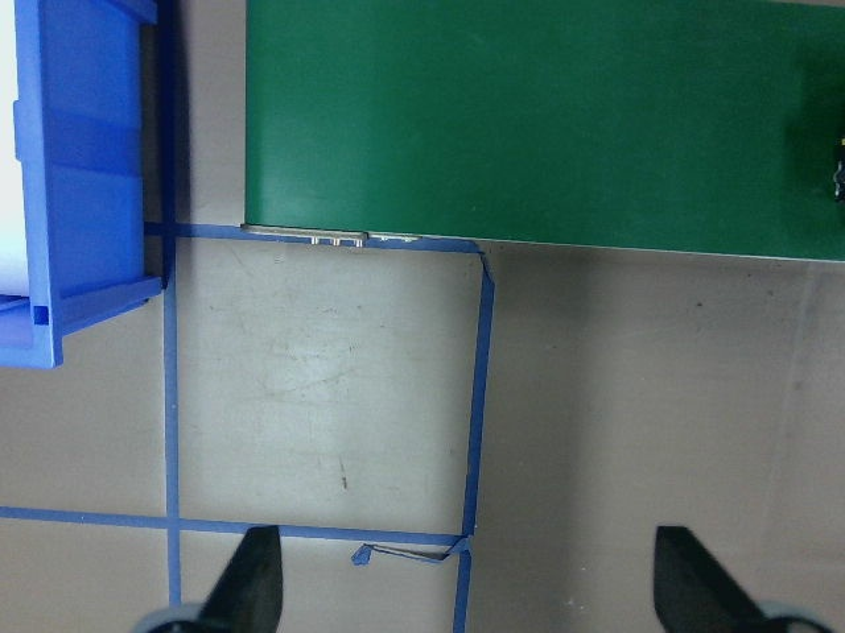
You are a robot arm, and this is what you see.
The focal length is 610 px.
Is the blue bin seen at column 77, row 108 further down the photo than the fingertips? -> No
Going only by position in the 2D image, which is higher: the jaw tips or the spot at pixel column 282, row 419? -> The spot at pixel column 282, row 419
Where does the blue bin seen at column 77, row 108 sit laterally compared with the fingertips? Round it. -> Left by 8 inches
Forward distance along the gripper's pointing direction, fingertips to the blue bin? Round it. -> Approximately 8 inches
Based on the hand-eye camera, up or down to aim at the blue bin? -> Up
